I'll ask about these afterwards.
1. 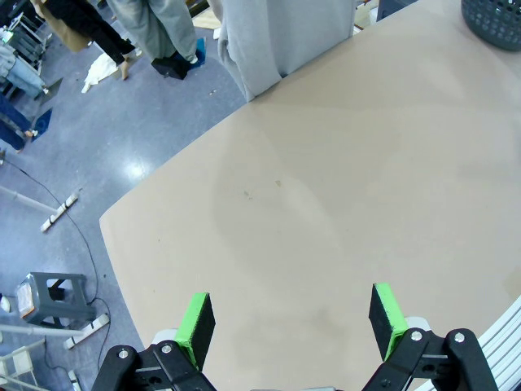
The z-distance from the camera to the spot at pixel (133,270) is 0.531 meters.
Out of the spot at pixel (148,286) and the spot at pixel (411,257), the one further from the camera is the spot at pixel (148,286).
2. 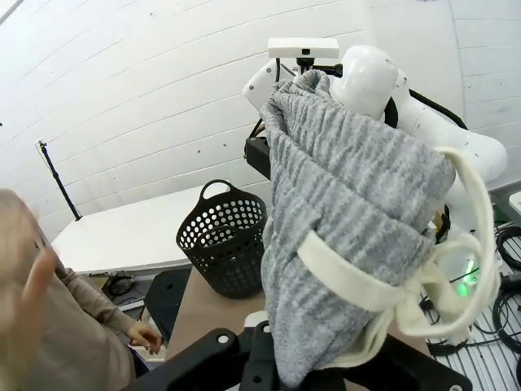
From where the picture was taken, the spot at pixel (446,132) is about 0.660 meters away.
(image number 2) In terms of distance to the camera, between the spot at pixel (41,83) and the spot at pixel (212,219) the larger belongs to the spot at pixel (41,83).
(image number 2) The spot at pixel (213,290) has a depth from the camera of 0.798 meters.
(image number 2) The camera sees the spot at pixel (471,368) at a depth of 0.485 meters.
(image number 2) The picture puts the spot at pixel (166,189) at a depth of 1.984 meters.
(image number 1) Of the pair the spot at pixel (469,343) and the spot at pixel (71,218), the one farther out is the spot at pixel (71,218).
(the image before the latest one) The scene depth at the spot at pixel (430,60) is 0.479 meters.
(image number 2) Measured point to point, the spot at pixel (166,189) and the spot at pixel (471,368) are 1.950 meters apart.
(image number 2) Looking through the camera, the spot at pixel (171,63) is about 1.619 meters away.
